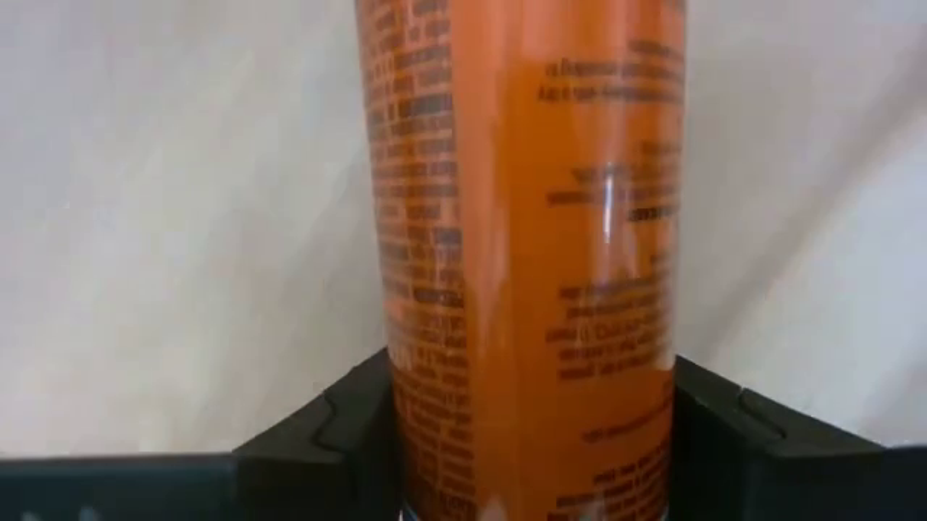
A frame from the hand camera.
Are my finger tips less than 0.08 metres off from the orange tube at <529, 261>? Yes.
